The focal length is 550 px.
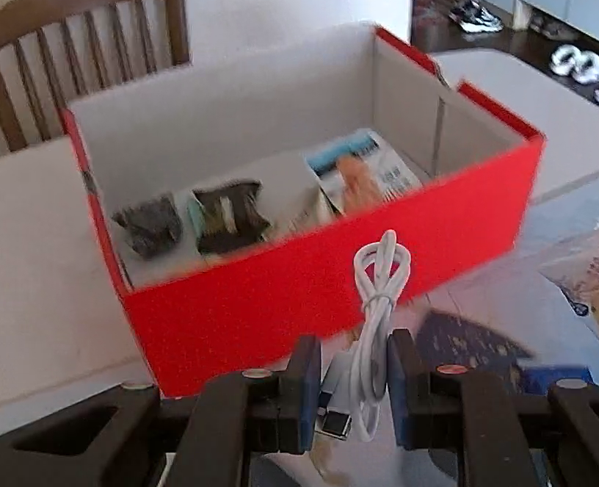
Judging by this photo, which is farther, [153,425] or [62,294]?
[62,294]

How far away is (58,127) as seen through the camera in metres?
1.071

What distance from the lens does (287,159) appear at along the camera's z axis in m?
0.495

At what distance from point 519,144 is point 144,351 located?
0.271 m

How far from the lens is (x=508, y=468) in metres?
0.067

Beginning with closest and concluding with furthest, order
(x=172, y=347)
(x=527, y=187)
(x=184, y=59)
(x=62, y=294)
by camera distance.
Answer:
(x=172, y=347)
(x=527, y=187)
(x=62, y=294)
(x=184, y=59)

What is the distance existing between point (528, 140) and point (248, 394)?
30.7 centimetres

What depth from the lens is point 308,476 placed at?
288 millimetres

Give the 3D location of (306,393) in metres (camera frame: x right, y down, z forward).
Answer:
(0.001, 0.030, 0.109)

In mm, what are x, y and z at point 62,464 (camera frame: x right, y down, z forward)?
(-34, 31, 68)

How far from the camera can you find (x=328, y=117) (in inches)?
19.77

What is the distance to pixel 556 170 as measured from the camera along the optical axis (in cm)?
47.4

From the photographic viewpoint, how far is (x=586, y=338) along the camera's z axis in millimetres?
340

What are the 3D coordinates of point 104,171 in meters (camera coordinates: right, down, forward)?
(-0.159, -0.056, 0.425)

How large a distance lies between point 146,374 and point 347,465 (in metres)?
0.140

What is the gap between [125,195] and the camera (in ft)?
1.476

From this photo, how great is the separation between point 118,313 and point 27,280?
95 mm

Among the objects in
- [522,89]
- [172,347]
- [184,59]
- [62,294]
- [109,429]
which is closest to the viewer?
[109,429]

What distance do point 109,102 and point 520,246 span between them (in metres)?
0.337

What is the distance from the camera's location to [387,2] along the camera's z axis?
1312 millimetres

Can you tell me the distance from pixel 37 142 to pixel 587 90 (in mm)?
2088

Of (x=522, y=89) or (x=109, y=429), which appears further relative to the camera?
(x=522, y=89)

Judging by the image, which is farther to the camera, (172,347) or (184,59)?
(184,59)
